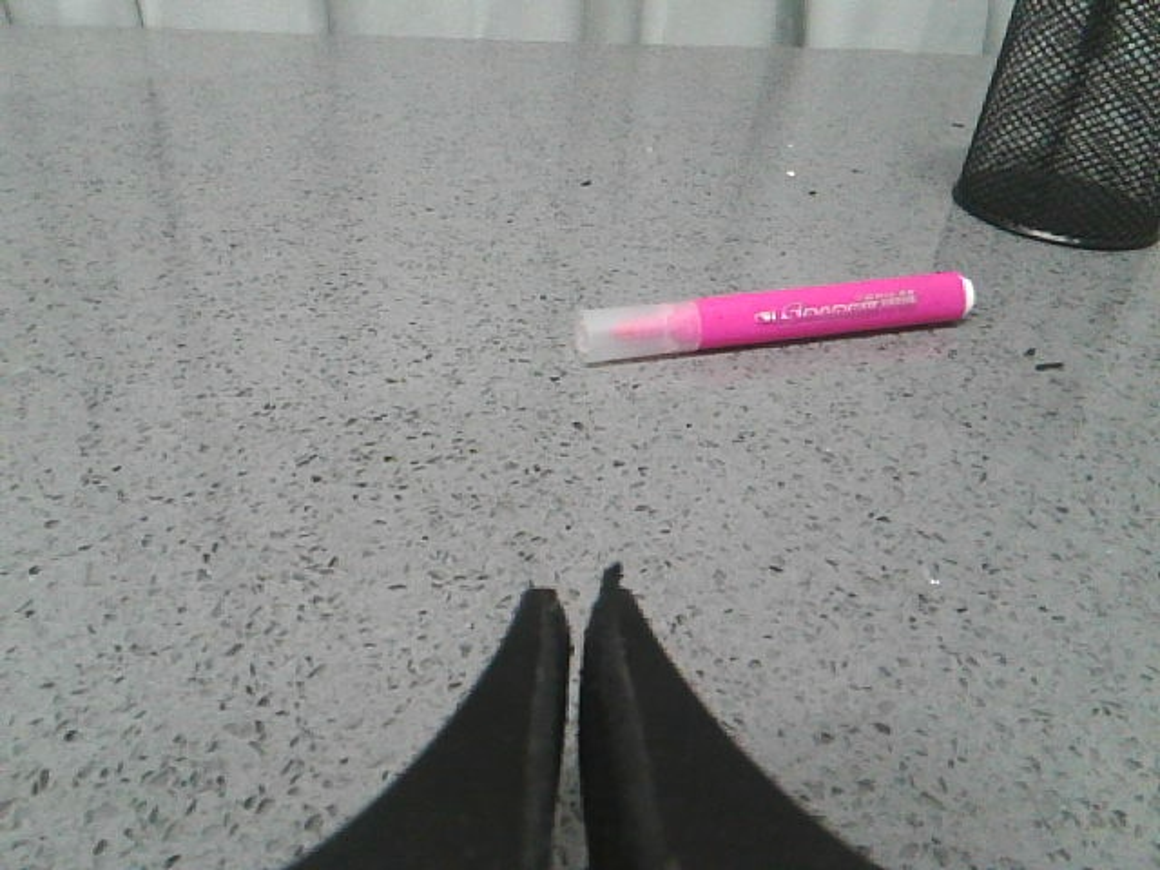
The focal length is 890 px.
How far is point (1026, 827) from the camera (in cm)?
14.9
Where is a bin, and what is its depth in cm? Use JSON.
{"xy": [1070, 127], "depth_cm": 33.3}
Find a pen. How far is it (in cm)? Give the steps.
Pixel: (780, 318)
Endpoints: (574, 339), (974, 295)
Apparent span = √((974 - 574)² + (339 - 295)²) = 402 px
Actual span ≈ 13.0 cm
Distance from the camera = focal length × actual span / apparent span = 890 × 13.0 / 402 = 28.8 cm
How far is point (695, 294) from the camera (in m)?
0.300
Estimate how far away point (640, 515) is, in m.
0.206
